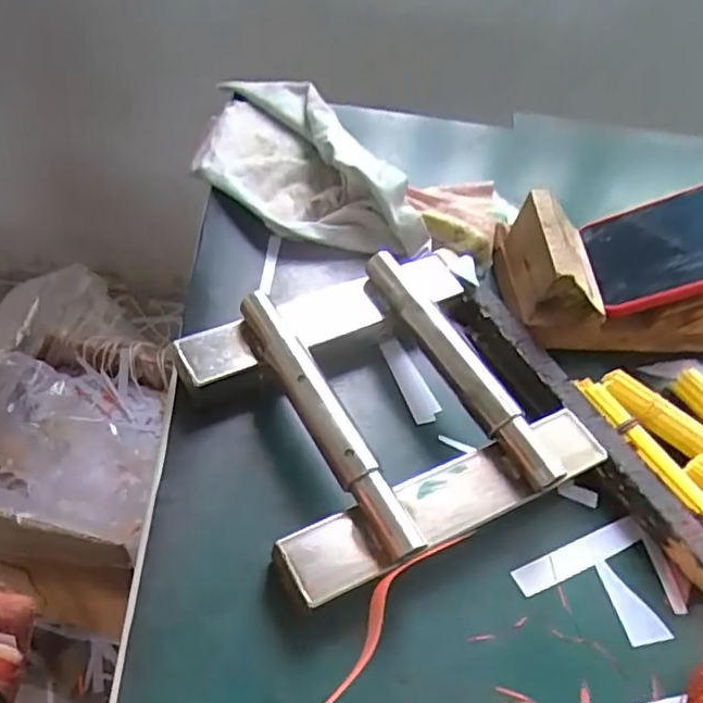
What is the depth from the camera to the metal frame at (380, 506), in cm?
38.8
